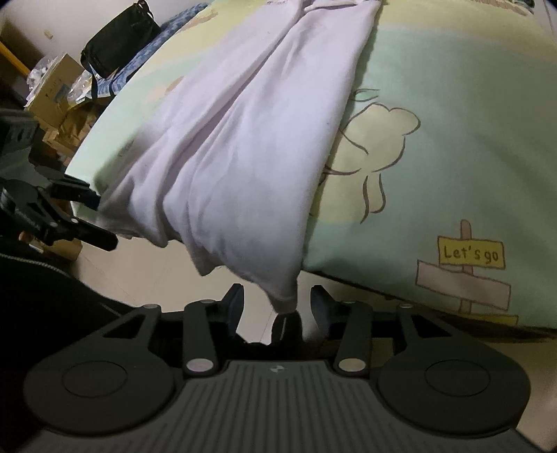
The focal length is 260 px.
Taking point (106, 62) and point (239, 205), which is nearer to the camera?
point (239, 205)

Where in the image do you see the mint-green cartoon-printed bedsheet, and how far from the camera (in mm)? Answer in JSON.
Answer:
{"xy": [452, 122], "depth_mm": 147}

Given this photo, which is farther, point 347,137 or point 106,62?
point 106,62

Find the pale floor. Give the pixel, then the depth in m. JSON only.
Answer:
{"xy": [156, 278], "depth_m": 1.120}

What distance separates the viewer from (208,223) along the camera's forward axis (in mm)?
176

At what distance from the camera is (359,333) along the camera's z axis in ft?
0.231

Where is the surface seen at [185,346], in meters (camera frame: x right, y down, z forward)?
(-0.026, 0.033, 0.064)

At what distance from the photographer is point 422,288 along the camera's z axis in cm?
12.0

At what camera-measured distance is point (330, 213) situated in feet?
0.508

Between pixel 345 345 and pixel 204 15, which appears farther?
pixel 204 15

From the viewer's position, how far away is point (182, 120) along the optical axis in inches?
9.86

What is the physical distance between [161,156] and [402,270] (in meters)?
0.226

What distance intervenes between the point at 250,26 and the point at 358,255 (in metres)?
0.393

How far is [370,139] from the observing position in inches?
6.49

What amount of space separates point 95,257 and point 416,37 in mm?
1891

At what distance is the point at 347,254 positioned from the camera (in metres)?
0.143

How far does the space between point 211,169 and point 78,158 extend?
1.306 feet

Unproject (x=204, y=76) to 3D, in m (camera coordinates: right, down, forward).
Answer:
(-0.096, -0.195, 0.288)

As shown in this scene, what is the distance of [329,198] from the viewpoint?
159 mm
